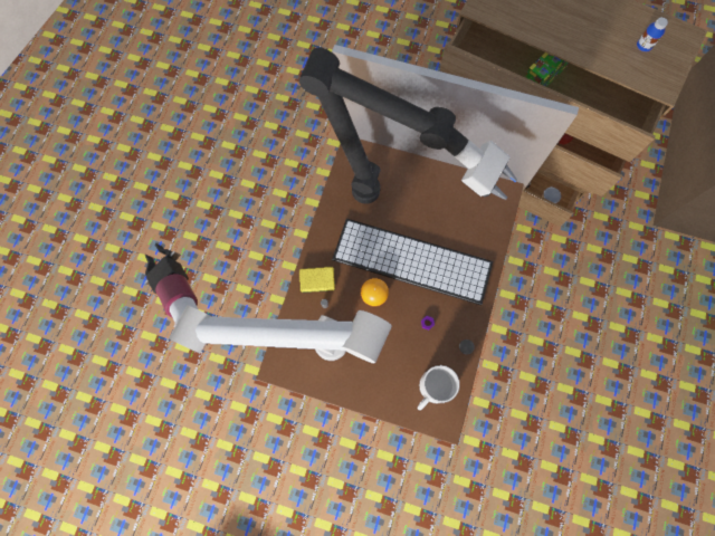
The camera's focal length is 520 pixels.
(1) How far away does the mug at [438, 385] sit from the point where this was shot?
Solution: 138 centimeters
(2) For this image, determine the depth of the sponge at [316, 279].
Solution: 144 centimeters
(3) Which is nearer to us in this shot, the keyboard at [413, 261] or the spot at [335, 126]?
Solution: the spot at [335, 126]
